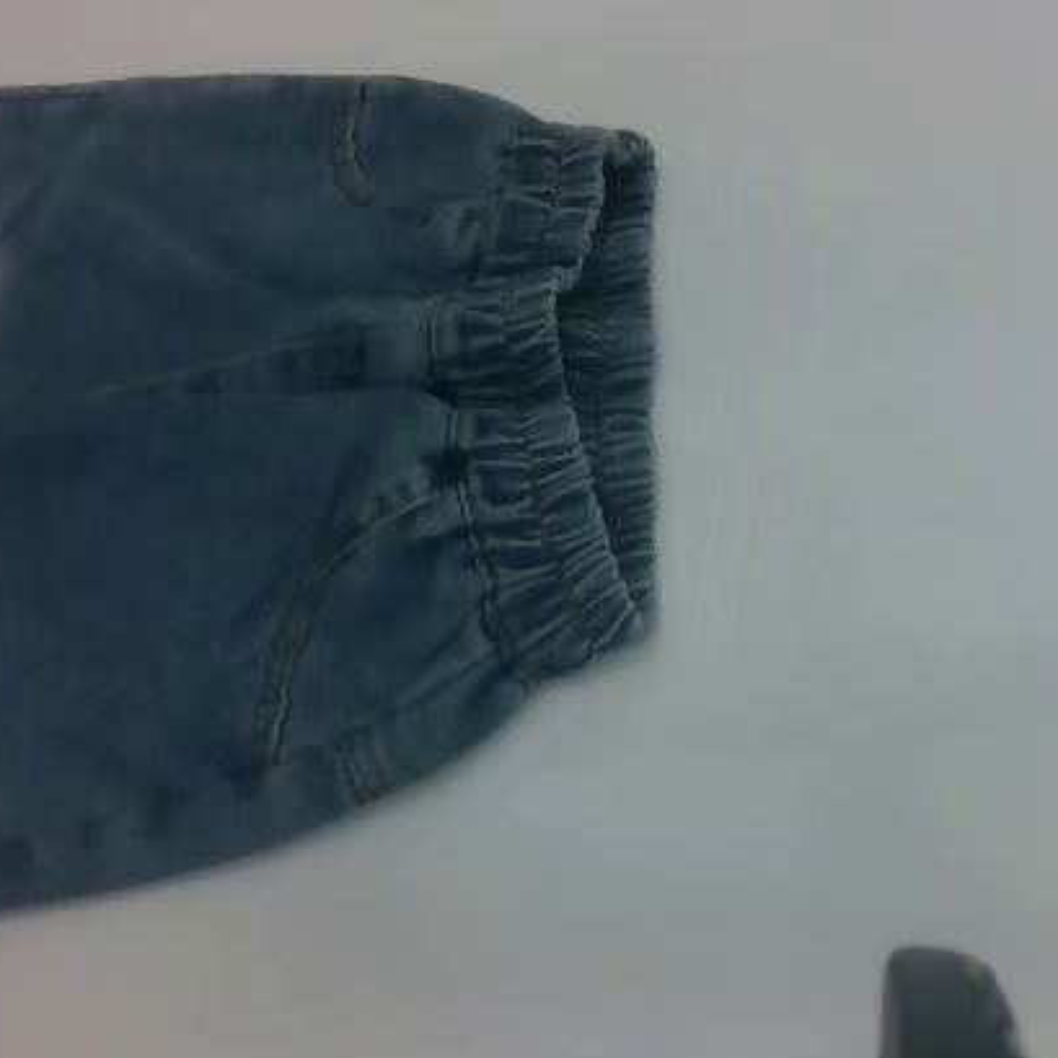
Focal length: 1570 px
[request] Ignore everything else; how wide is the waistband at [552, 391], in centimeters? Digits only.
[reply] 6.8
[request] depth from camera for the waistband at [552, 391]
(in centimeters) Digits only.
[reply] 54.3
